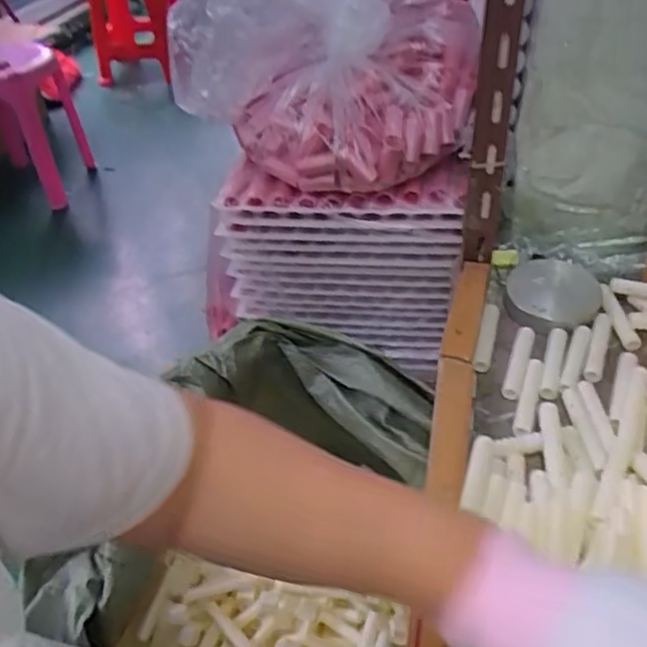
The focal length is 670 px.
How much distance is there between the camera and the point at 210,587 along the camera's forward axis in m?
0.768

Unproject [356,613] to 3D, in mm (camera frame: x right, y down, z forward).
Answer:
(38, 329, 770)

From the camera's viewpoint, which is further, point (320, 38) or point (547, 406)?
point (320, 38)

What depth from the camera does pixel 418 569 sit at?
316 millimetres

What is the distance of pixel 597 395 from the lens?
0.554 m

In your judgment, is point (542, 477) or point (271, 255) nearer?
point (542, 477)

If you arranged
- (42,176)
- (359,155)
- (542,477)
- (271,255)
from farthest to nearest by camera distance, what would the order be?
(42,176) → (271,255) → (359,155) → (542,477)

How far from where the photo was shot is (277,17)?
787 mm

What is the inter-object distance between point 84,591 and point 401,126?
0.574m

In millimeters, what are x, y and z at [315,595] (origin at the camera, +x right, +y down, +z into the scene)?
(-8, 306, 766)

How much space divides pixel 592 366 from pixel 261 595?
0.439 metres

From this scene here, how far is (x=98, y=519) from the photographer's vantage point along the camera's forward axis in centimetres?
32.6

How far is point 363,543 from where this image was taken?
335 mm

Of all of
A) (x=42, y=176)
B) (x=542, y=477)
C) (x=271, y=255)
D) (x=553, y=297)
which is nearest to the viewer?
(x=542, y=477)

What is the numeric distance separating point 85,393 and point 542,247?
532mm

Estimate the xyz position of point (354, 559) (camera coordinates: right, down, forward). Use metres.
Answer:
(0.016, 0.118, 0.338)

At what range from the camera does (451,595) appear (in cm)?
30.1

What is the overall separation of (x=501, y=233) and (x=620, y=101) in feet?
0.583

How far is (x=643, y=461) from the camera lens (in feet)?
1.594

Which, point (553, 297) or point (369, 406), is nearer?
point (553, 297)

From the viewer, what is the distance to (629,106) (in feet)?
1.900

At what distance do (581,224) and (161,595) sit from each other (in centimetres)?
63.3

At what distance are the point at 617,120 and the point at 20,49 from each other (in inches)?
74.40
